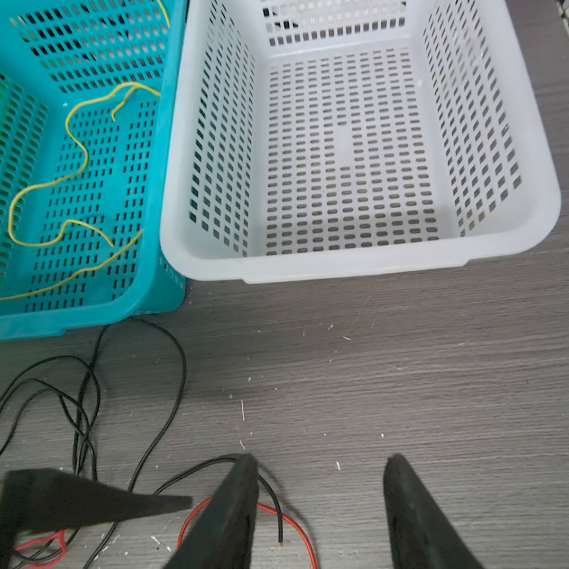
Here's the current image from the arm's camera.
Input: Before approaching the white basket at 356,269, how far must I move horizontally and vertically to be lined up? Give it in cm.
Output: 1.7 right; 0.9 up
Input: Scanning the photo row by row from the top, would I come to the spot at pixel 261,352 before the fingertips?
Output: yes
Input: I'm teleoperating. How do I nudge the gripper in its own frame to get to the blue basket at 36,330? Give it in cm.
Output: 19.3 left; 3.0 down; 11.2 forward
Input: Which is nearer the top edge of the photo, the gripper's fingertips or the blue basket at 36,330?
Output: the blue basket at 36,330
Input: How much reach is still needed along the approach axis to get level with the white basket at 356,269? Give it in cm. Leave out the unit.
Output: 11.9
